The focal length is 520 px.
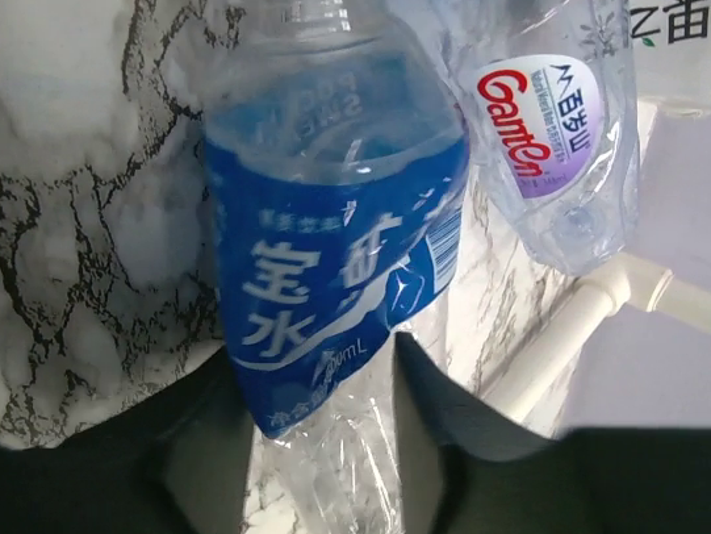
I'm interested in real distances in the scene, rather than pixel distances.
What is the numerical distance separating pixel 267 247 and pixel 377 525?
225mm

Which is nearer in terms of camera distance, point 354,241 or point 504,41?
point 354,241

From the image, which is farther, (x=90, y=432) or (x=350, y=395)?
(x=350, y=395)

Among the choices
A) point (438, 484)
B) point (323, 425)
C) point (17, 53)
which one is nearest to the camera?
point (438, 484)

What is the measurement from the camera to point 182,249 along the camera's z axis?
127 mm

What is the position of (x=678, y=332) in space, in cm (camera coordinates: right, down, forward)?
(27.3, 5.5, 43.4)

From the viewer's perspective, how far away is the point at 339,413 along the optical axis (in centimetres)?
21.2

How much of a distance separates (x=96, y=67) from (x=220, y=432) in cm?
7.3

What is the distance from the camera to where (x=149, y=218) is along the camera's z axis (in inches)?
4.61

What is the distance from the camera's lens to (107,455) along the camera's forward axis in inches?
2.43

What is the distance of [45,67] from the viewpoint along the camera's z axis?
91 millimetres

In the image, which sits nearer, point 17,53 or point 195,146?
point 17,53

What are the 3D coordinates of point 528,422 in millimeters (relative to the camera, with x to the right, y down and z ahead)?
(151, 136, 448)

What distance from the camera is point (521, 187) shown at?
16.4cm

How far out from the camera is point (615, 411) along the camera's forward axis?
0.515 meters

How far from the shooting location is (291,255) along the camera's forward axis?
0.089 m

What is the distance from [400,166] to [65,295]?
3.03 inches

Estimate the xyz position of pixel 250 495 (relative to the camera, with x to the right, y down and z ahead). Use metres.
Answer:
(-0.039, 0.085, 0.190)

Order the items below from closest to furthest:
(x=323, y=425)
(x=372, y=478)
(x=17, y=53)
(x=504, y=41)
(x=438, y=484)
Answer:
(x=438, y=484) → (x=17, y=53) → (x=504, y=41) → (x=323, y=425) → (x=372, y=478)

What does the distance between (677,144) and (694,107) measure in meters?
0.205

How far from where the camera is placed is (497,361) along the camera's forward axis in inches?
12.74

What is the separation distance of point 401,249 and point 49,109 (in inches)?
2.80

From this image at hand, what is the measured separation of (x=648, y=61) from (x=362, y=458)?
0.647 feet
